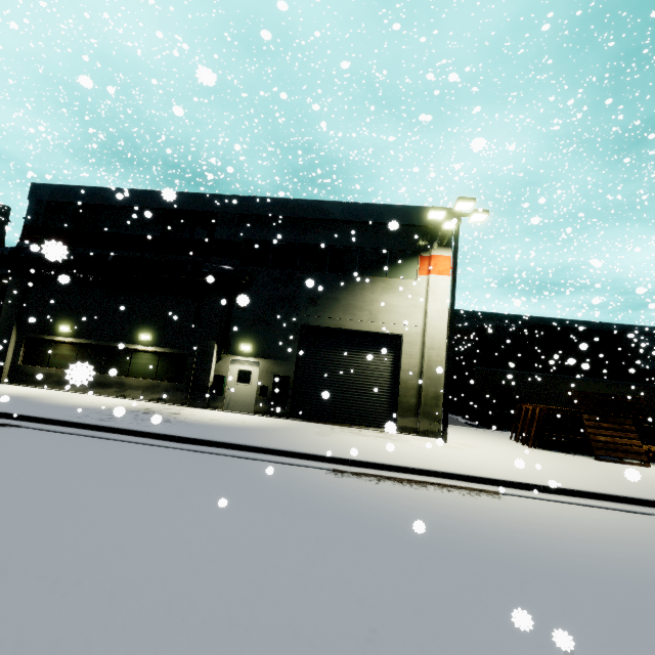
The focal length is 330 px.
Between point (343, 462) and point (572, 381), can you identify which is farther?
point (572, 381)

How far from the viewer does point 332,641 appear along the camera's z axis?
3129mm

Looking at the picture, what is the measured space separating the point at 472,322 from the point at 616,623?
35.9m

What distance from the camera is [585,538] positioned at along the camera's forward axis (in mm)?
6125

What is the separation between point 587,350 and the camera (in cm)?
2533

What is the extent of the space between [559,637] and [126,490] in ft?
21.4

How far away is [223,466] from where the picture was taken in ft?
26.2

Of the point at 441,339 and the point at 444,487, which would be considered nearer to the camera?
the point at 444,487

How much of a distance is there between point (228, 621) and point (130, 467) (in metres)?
5.23

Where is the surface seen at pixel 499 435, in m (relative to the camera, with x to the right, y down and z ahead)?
(8.99, 5.63, 17.08)

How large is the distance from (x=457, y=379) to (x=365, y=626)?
27.6 meters

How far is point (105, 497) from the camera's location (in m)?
5.61

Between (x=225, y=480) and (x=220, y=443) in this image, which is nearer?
(x=225, y=480)

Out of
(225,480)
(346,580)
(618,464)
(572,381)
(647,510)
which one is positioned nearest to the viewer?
(346,580)

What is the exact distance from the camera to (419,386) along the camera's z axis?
50.2 feet

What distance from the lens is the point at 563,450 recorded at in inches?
545

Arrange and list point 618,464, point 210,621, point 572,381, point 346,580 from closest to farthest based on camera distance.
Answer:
point 210,621 → point 346,580 → point 618,464 → point 572,381

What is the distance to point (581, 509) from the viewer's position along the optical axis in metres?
7.76

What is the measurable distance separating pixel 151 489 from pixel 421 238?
14.9 metres

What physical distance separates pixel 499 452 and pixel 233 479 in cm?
1003

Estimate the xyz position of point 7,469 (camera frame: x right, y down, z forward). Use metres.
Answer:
(-6.23, 2.76, 6.38)

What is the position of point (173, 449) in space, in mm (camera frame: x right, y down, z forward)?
(-4196, 3332, 8922)

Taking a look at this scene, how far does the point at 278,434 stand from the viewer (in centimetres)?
1118
